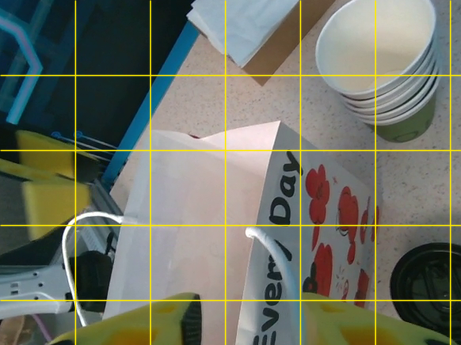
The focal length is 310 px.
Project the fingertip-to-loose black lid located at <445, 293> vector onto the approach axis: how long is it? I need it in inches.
5.8 inches
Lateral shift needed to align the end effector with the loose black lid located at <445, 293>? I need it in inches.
7.4 inches to the right
